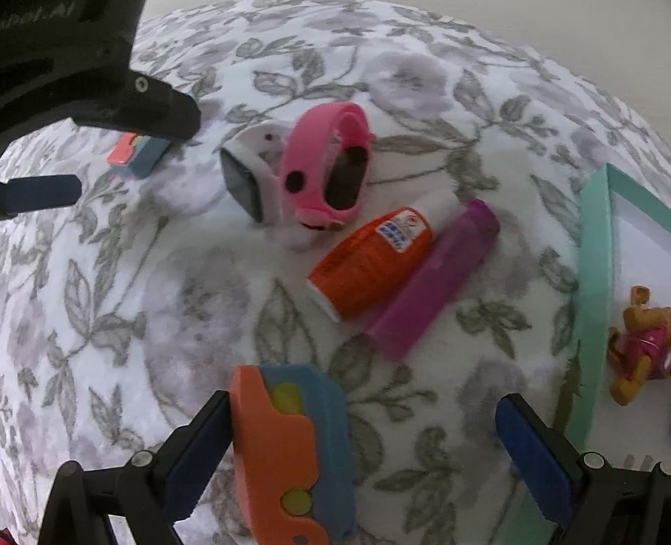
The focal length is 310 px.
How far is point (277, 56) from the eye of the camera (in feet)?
0.697

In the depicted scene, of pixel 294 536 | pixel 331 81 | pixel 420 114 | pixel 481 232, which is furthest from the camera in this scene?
pixel 331 81

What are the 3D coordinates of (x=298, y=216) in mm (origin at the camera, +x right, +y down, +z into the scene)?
(-15, -22, 121)

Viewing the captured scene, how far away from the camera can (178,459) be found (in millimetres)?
65

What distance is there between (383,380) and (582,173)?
181 millimetres

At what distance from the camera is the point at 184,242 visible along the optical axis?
0.146 metres

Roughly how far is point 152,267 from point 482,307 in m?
0.161

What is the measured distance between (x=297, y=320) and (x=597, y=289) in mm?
131

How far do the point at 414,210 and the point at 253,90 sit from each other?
16.0 cm

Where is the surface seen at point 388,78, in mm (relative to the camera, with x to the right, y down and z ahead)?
(34, -138, 187)

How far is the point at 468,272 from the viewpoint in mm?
123

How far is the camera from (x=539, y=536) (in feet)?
0.199

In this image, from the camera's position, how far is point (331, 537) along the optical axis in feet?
0.249

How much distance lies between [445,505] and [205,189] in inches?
7.56

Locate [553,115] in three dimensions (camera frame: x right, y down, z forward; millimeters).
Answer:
(155, -121, 165)

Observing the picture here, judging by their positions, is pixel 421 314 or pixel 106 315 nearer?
pixel 421 314

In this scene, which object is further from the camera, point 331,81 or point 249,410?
point 331,81

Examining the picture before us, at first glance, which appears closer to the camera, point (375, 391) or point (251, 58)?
point (375, 391)

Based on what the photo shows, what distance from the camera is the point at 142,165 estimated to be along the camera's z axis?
0.163 m

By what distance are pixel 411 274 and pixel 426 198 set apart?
0.037 m

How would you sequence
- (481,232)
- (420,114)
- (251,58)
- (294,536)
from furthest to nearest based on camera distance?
(251,58) → (420,114) → (481,232) → (294,536)

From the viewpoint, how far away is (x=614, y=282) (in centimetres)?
11.7

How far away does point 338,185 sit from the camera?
5.37 inches
